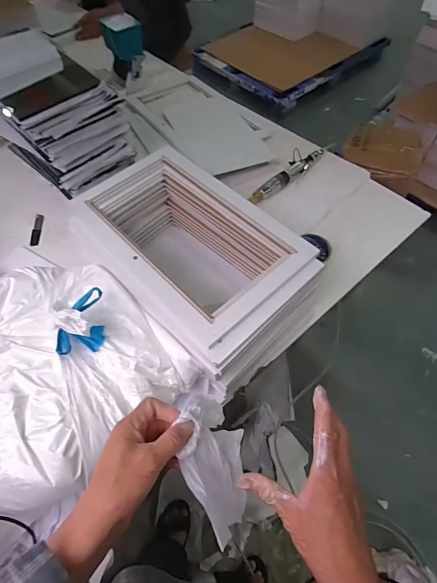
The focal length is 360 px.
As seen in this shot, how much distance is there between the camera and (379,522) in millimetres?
1238

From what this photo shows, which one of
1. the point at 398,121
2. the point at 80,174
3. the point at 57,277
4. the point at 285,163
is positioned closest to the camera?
the point at 57,277

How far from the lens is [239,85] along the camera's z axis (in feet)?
8.366

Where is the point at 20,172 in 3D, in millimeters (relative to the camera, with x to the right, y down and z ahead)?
(-540, -324, 976)

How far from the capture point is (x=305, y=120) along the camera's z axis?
2.535 m

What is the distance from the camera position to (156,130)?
1020 millimetres

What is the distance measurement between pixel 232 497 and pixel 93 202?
0.570 metres

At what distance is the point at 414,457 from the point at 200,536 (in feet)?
2.869

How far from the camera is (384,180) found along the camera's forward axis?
1.452 m

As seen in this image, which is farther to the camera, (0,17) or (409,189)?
(409,189)

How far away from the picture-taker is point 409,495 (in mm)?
1346

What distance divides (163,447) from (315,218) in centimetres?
65.8

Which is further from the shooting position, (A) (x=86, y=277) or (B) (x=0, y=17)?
(B) (x=0, y=17)

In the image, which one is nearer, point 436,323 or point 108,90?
point 108,90

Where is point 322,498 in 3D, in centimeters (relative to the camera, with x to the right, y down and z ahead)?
(9.9, 19.5, 33.7)

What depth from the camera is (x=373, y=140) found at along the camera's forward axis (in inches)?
58.17

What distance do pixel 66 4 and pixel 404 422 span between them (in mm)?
2254

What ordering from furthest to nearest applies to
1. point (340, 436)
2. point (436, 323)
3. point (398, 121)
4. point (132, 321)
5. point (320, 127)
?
point (320, 127), point (398, 121), point (436, 323), point (132, 321), point (340, 436)

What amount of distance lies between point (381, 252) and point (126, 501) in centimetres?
71.9

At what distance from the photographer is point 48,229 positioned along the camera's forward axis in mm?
891

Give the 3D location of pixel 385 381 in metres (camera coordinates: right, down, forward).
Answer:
(0.713, 0.386, 1.524)

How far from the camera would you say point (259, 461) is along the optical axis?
1.316 meters

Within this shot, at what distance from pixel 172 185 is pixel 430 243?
1638 millimetres
